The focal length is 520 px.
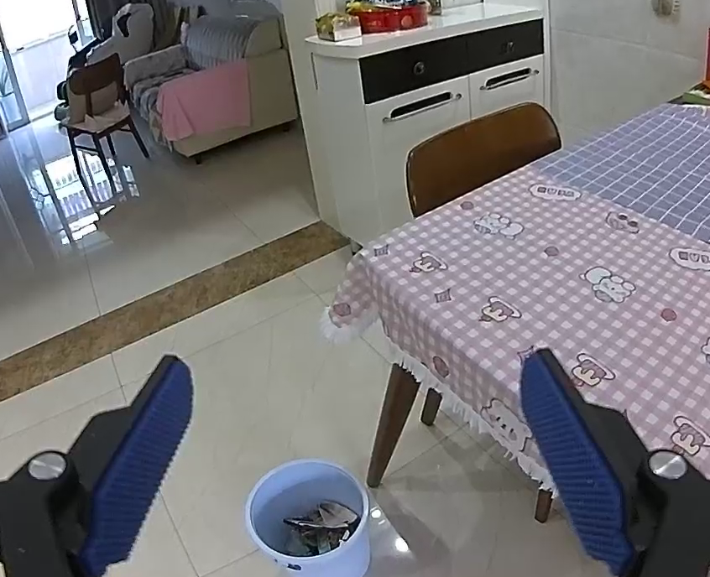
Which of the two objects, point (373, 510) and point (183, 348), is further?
point (183, 348)

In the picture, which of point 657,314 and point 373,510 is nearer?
point 657,314

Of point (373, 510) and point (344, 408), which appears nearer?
point (373, 510)

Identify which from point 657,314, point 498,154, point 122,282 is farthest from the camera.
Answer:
point 122,282

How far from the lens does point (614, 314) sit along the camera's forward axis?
23.91 inches

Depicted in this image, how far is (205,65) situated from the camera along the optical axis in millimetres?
3551

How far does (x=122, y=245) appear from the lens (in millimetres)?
2410

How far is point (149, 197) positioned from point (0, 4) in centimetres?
427.6

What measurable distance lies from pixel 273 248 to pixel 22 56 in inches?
201.89

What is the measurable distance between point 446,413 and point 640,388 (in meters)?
0.925

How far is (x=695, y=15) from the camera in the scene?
1.212 meters

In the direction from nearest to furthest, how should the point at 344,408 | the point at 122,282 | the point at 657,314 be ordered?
1. the point at 657,314
2. the point at 344,408
3. the point at 122,282

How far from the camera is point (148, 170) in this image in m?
3.163

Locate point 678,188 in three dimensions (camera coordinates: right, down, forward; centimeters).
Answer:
(61.1, -17.2, 82.3)

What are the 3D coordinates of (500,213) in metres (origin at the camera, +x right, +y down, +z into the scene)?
(0.244, -0.122, 0.835)

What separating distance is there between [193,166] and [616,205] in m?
2.818

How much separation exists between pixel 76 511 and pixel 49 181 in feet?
13.389

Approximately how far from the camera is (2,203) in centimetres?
319.9

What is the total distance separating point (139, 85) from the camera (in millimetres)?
3844

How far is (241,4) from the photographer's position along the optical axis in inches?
133.86

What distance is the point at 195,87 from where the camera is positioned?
283.3 centimetres

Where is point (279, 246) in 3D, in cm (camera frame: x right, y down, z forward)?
(-32.3, -17.6, 220.7)

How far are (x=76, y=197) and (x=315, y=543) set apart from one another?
9.399ft
